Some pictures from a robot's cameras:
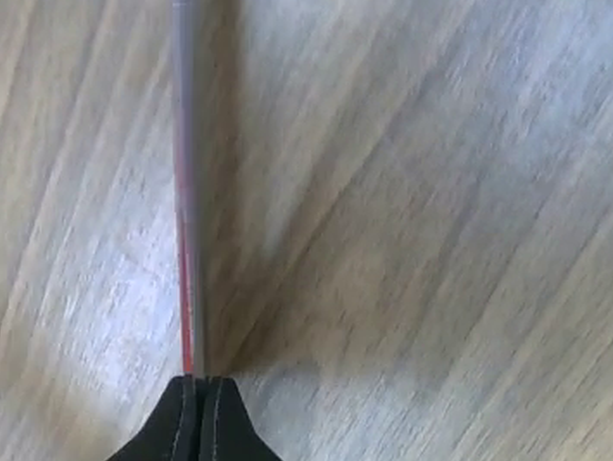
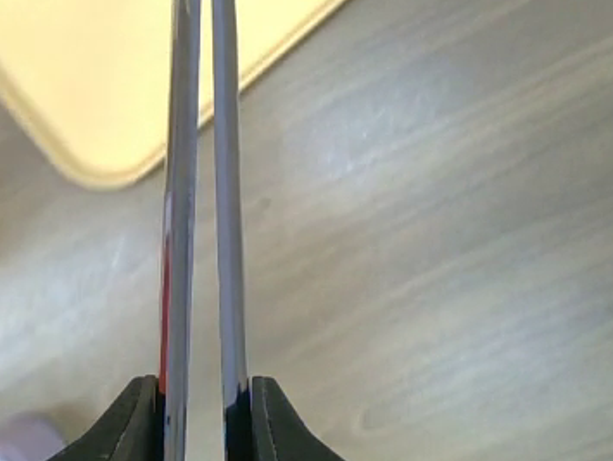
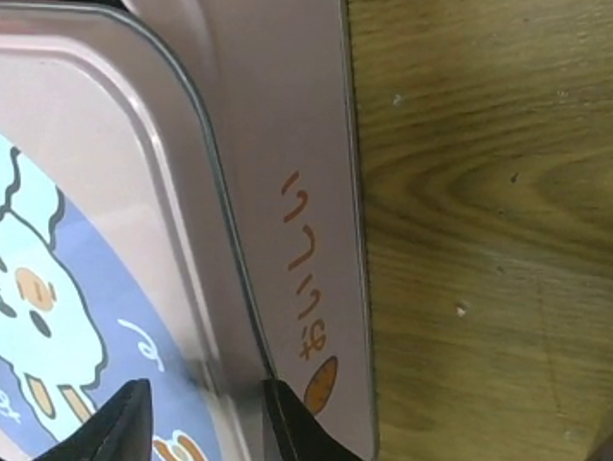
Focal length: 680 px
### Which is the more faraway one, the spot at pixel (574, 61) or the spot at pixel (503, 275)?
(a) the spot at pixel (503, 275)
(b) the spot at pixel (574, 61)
a

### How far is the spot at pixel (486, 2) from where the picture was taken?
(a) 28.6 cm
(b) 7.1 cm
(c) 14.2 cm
c

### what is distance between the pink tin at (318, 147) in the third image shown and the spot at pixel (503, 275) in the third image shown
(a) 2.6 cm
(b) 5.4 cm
b

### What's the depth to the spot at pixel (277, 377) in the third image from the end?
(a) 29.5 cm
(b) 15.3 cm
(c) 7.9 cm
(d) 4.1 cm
b

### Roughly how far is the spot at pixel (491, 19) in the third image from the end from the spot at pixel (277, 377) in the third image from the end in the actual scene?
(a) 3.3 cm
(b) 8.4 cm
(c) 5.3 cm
b

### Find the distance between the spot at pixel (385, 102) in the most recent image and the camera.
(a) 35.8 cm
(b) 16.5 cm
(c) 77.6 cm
b

